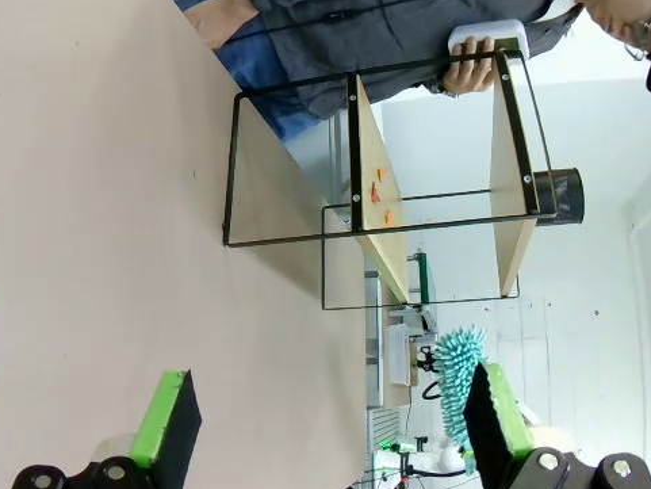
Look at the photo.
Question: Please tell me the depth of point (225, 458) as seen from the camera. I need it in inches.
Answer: 19.4 in

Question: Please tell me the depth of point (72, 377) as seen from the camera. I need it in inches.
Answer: 11.7 in

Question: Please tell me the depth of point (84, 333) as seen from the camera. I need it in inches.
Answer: 12.4 in

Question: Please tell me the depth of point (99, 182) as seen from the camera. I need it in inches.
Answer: 13.6 in

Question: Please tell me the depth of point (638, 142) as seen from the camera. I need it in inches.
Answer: 102.1 in

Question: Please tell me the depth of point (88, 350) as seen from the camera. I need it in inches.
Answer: 12.5 in

